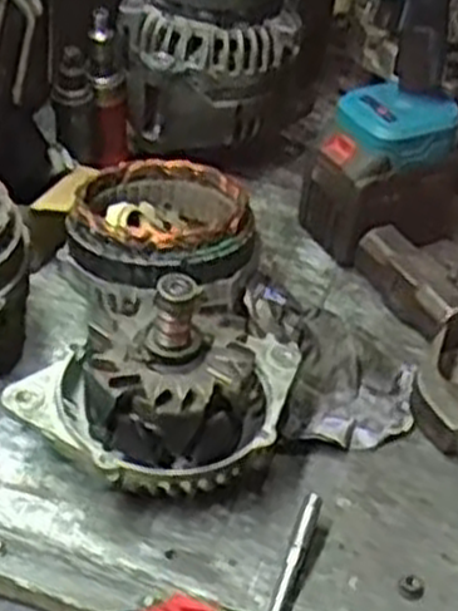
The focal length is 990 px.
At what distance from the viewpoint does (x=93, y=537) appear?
0.610 metres

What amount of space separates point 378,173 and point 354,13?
469 mm

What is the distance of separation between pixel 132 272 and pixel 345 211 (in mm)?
232

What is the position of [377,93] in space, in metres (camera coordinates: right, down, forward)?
(0.121, -0.174, 0.829)

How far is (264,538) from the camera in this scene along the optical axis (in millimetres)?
624

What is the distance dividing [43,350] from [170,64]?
257 mm

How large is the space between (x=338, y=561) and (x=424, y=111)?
1.228 ft

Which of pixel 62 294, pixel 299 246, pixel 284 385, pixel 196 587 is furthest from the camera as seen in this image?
pixel 299 246

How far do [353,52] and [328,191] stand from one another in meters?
0.368

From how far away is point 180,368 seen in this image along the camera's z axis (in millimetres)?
592

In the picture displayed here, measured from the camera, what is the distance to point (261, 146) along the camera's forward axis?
975 millimetres

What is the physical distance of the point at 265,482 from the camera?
0.656 m

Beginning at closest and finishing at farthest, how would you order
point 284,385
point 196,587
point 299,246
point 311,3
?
point 196,587, point 284,385, point 299,246, point 311,3

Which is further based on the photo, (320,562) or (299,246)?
(299,246)

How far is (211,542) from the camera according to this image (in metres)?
0.616

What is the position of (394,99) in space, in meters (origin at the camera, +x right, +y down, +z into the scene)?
(0.133, -0.165, 0.810)

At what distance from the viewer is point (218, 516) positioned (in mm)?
636

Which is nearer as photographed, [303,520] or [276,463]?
[303,520]

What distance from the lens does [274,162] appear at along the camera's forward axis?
0.977 m

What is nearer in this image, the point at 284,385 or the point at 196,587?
the point at 196,587

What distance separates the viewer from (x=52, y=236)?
78.2 cm

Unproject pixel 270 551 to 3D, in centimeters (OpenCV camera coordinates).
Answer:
(2.6, 15.5, 61.4)

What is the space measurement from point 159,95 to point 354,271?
22.1 centimetres
